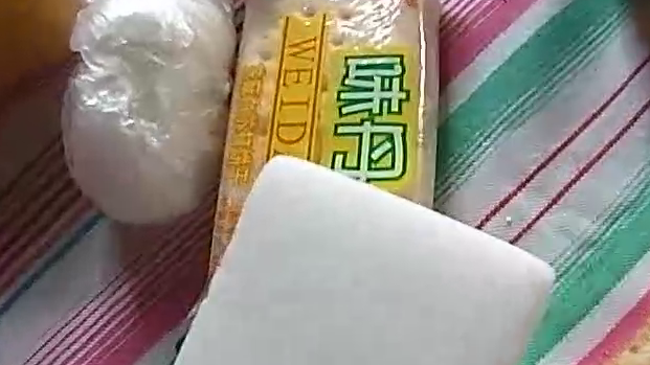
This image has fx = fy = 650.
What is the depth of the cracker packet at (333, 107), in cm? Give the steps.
True size ≈ 4.8 cm
Opposite edges: (231, 100), (434, 114)
Size in the image = sqrt((434 - 231)^2 + (114 - 100)^2) = 203 px
Distance from the camera = focal length * true size / size in the image = 650 * 4.8 / 203 = 15.4 cm
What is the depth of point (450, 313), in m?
0.099
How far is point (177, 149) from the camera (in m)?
0.149
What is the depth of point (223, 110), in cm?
15.3
